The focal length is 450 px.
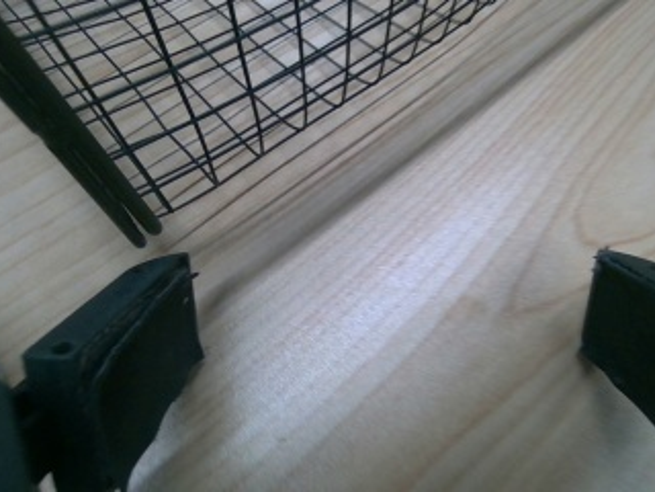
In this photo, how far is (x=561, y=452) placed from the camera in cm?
9.5

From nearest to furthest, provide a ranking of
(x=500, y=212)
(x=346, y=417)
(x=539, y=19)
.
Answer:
1. (x=346, y=417)
2. (x=500, y=212)
3. (x=539, y=19)

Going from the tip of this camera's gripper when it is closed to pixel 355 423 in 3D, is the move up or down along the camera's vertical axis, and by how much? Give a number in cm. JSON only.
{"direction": "down", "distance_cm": 3.2}

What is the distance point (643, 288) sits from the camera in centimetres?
7.3

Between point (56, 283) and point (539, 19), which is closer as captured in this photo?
point (56, 283)

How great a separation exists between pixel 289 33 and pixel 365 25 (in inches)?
1.07

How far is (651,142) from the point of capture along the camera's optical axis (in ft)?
0.436

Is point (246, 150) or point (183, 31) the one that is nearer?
point (246, 150)

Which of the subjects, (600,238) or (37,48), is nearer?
(600,238)

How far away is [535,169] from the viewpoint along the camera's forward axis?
0.423 feet

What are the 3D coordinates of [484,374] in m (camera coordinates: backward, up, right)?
(-0.103, -0.030, 0.037)

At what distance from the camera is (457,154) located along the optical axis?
0.132m

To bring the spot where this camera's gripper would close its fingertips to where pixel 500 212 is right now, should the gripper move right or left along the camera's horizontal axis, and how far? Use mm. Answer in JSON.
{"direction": "right", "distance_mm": 35}

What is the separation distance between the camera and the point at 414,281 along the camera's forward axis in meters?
0.114

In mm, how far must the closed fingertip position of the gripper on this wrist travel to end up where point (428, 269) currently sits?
13

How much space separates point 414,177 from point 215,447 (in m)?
0.086

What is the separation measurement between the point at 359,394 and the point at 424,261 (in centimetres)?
3.8

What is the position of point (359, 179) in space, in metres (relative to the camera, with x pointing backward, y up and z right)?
(-0.128, 0.019, 0.009)

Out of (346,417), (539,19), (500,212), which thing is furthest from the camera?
(539,19)

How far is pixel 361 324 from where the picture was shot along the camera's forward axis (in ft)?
0.357

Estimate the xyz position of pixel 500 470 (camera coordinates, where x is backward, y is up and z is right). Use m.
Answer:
(-0.094, -0.048, 0.037)

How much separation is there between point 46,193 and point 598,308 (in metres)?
0.142

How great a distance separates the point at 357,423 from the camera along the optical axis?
3.88 inches

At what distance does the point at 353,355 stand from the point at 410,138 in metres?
0.068

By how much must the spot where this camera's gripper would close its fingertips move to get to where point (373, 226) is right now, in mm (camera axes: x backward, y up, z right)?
(-8, 13, -1)

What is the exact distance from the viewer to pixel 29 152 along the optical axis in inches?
5.26

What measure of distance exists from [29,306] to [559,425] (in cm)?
13.0
